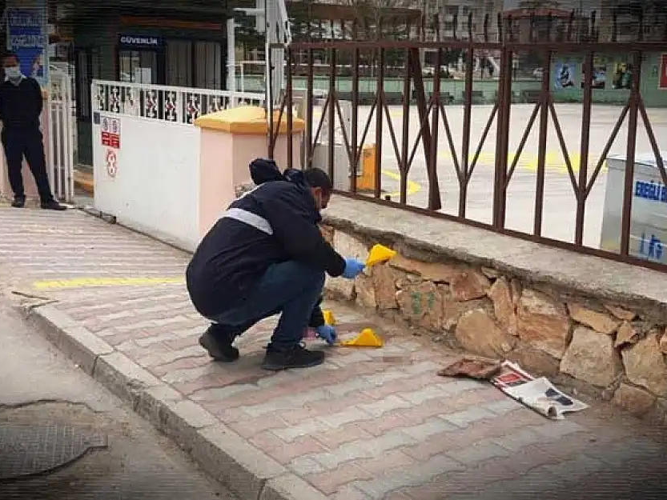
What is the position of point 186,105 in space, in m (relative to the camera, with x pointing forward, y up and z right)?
(8.24, 1.38, -1.39)

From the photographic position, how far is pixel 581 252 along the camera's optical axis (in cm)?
465

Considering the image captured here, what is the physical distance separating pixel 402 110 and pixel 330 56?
2.29 feet

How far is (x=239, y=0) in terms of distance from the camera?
13502 mm

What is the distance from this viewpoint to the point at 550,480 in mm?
3574

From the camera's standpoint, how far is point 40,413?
4.45 metres

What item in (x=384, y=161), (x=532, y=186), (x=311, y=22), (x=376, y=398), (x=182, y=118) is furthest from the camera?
(x=384, y=161)

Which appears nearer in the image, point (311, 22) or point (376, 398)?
point (376, 398)

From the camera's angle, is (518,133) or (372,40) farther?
(518,133)

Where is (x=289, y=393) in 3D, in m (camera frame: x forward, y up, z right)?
(4.43, -0.73, -0.23)

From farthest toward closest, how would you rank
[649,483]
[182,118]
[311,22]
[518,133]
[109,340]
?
[518,133]
[182,118]
[311,22]
[109,340]
[649,483]

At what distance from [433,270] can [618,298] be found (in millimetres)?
1294

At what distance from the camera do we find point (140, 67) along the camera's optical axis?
13.3m

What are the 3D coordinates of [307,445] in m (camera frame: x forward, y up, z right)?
(3.84, -0.87, -0.11)

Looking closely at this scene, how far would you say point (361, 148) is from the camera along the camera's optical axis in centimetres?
599

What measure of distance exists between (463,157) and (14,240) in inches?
199

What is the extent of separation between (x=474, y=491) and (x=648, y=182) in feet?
7.24

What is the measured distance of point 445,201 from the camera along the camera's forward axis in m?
11.1

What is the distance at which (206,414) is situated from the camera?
164 inches

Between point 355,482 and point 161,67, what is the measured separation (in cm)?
1081

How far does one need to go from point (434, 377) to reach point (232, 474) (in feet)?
4.61

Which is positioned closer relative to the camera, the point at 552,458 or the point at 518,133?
the point at 552,458

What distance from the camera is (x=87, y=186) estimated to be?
12.5m
